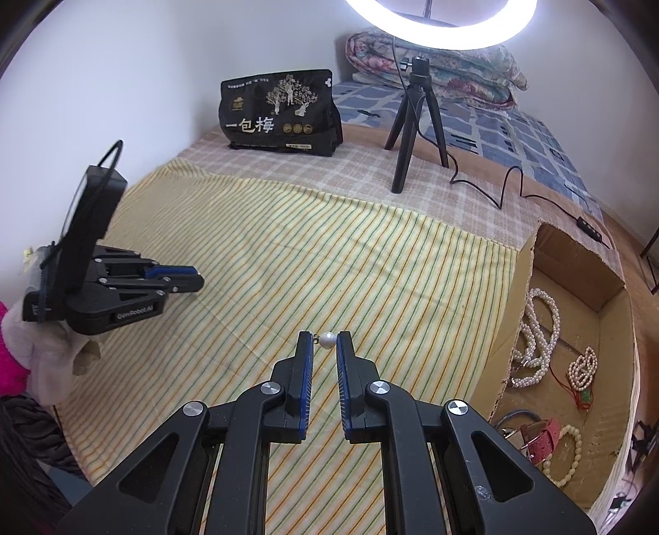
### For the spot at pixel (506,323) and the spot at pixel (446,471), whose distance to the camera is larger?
My answer is the spot at pixel (506,323).

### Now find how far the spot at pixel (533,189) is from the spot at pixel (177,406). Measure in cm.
Looks like 61.0 cm.

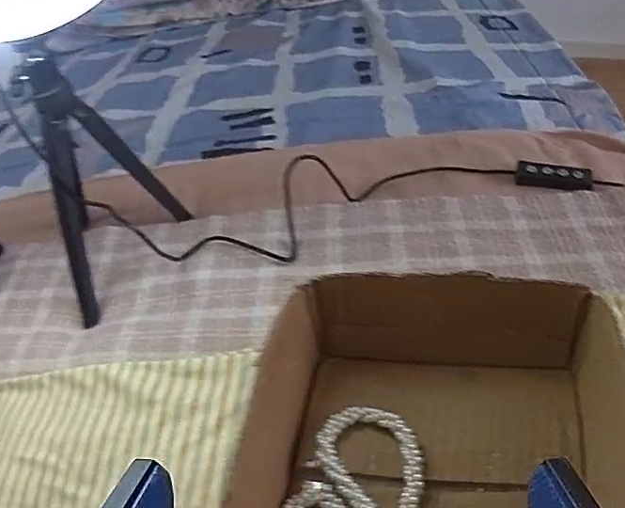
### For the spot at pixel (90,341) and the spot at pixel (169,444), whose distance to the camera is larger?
My answer is the spot at pixel (90,341).

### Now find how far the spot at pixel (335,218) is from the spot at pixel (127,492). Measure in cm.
Looks like 37.6 cm.

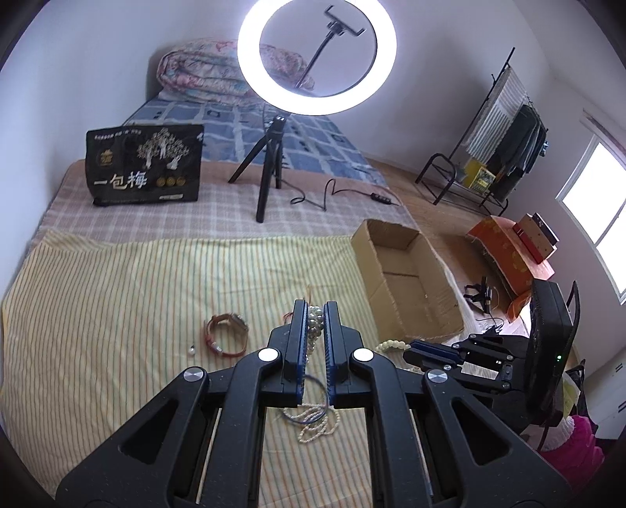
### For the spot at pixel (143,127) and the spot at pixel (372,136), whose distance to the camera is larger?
My answer is the spot at pixel (372,136).

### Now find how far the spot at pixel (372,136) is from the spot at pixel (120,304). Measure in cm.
Looks like 199.5 cm.

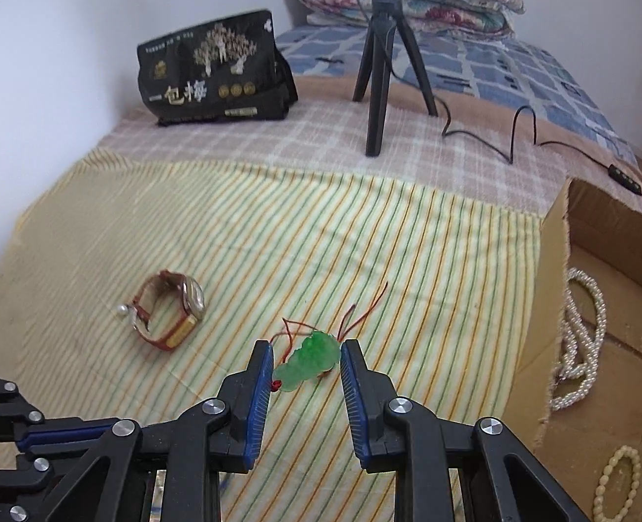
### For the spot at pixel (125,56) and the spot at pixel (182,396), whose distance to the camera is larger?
My answer is the spot at pixel (125,56).

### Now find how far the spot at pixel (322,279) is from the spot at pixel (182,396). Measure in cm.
Looks like 12.6 cm.

